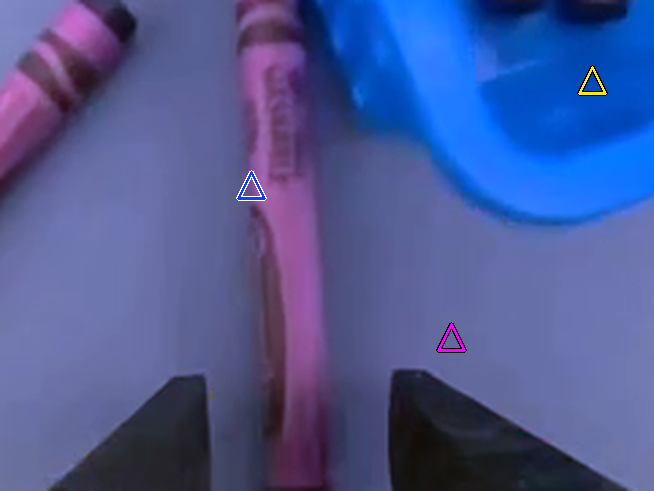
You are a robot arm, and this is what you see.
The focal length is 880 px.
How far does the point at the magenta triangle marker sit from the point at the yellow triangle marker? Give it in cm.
3.8
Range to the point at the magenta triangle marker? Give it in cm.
12.0
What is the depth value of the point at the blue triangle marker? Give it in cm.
11.3
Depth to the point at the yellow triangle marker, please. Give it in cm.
12.2
